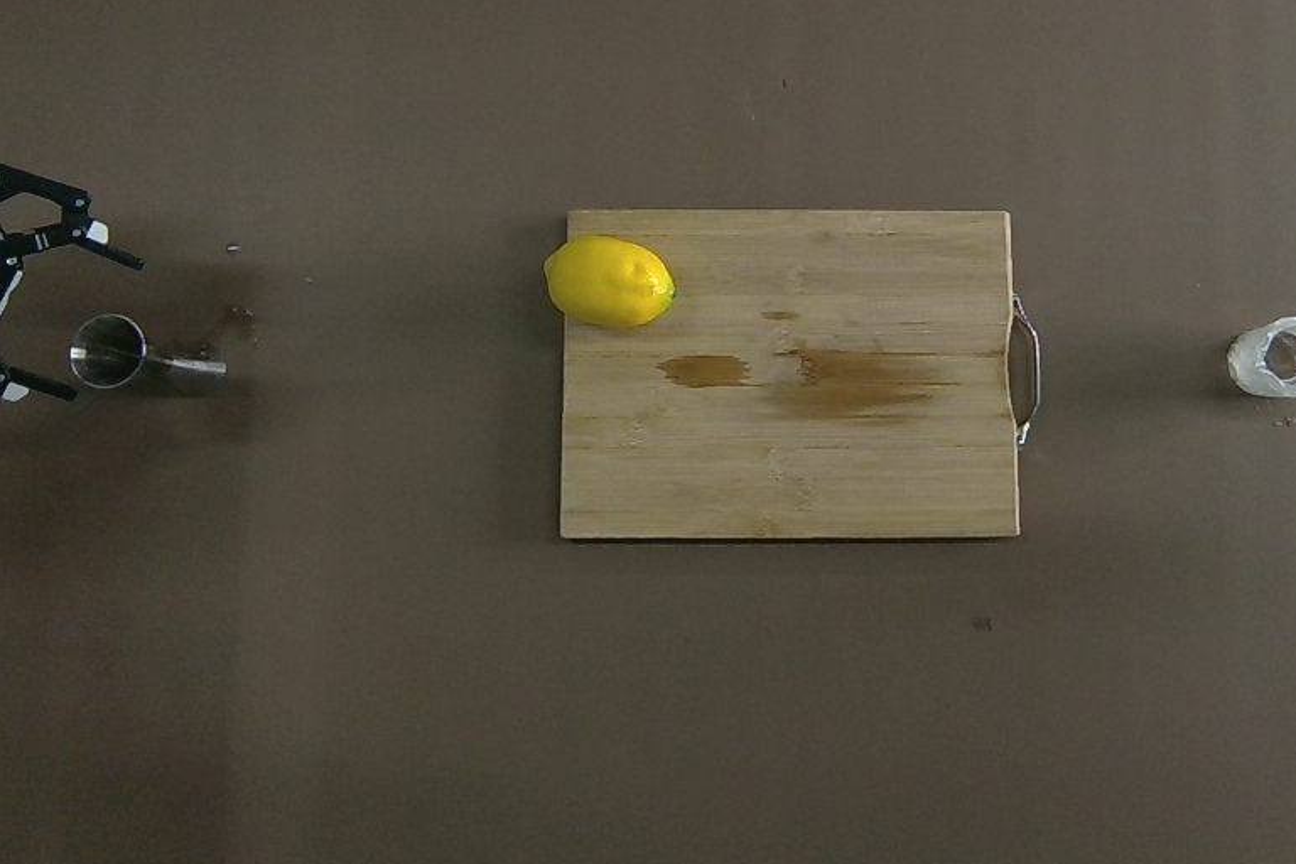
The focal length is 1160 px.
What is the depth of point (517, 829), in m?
0.823
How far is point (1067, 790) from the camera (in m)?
0.831
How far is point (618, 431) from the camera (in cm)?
85.1
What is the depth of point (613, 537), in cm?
84.5
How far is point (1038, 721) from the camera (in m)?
0.843
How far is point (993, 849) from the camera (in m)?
0.825
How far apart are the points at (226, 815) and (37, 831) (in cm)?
13.4
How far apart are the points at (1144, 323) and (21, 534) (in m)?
0.850
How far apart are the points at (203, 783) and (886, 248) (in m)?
0.621
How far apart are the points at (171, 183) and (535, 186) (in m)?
0.279
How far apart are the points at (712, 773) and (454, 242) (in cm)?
43.8
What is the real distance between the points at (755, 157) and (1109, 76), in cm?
28.7
